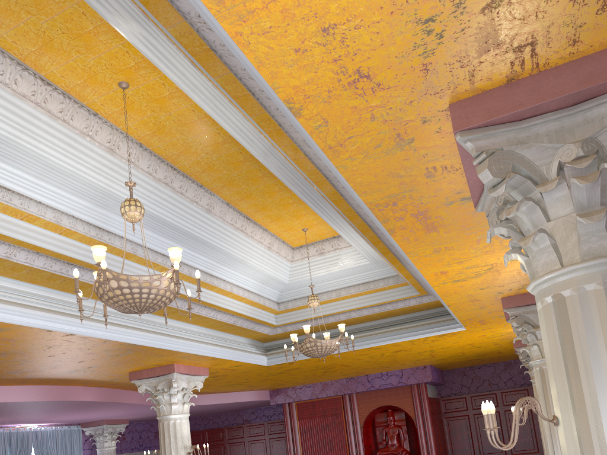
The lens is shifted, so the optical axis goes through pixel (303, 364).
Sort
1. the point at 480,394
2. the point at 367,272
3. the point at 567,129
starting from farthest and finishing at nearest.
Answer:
1. the point at 480,394
2. the point at 367,272
3. the point at 567,129

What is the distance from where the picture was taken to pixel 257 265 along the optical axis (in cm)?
808

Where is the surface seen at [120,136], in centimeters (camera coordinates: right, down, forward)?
(-184, -228, 510)

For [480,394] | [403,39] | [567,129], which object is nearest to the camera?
[403,39]

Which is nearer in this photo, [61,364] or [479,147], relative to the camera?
[479,147]

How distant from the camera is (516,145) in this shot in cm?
247

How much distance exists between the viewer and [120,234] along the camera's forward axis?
5.94m

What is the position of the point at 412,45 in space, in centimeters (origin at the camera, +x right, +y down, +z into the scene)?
(45, -131, 209)

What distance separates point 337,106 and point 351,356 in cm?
835

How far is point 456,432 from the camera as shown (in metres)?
15.6

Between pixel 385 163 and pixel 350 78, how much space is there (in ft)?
2.64

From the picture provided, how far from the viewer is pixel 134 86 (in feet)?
14.8

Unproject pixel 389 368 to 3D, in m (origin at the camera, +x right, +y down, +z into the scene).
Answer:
(2.28, 0.11, 13.54)

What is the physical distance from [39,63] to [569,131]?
159 inches

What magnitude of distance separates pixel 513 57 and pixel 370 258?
6.07 m

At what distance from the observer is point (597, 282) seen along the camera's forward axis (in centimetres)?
239

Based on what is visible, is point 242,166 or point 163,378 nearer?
point 242,166

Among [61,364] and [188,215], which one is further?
[61,364]

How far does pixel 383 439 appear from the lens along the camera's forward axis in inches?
585

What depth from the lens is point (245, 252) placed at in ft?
25.2

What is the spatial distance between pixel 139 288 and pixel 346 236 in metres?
4.00

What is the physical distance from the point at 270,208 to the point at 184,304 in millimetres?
1875

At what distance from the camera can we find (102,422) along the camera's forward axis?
1581 cm
